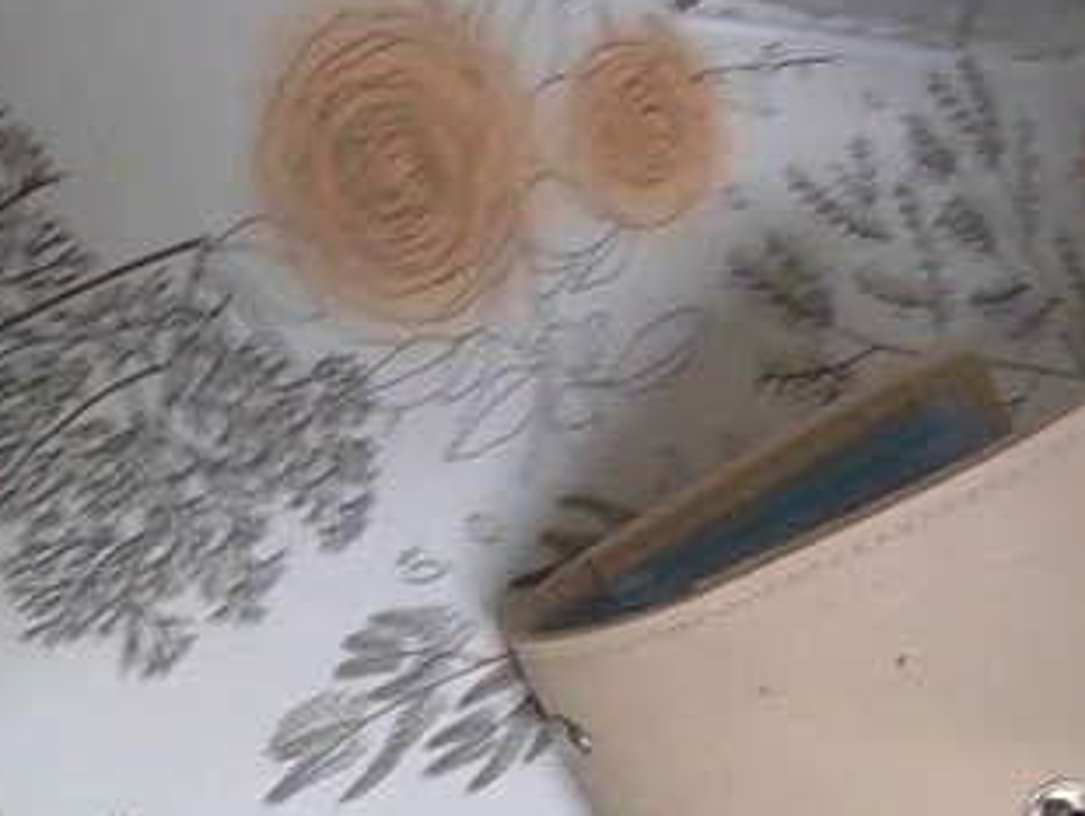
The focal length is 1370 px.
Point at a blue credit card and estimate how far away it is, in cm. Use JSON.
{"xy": [929, 439], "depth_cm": 17.7}
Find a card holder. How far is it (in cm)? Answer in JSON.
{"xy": [841, 677], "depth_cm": 16.5}
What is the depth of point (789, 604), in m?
0.162
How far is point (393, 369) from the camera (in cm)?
16.8
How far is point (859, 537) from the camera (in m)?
0.161
